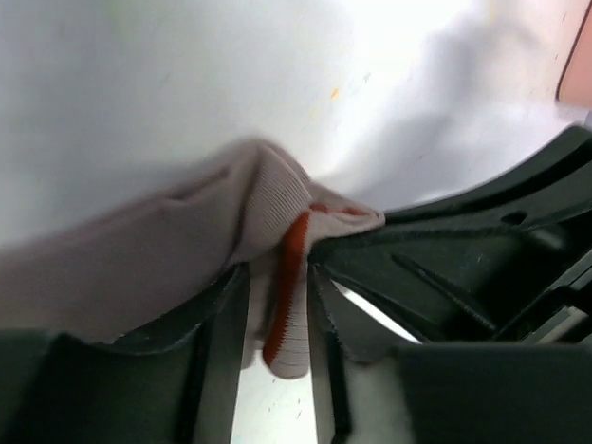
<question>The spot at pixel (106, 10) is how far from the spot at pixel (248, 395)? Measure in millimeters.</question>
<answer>Best guess: 181 mm.</answer>
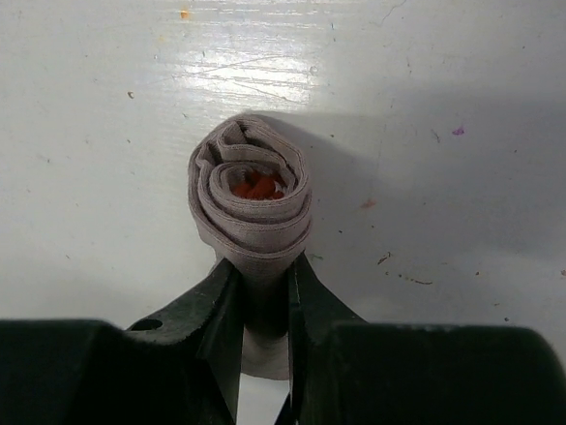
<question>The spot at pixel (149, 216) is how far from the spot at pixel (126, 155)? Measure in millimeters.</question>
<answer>Best guess: 35 mm.</answer>
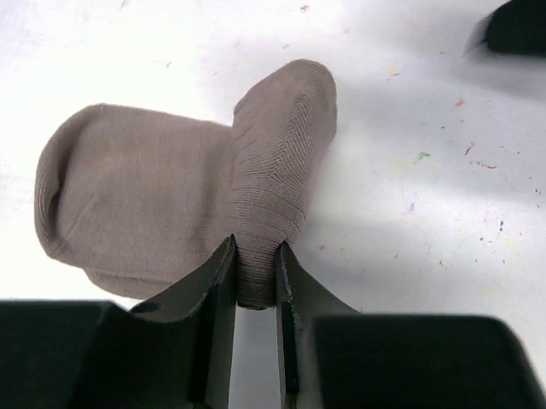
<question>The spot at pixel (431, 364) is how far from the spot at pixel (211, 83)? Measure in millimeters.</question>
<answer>Best guess: 162 mm.</answer>
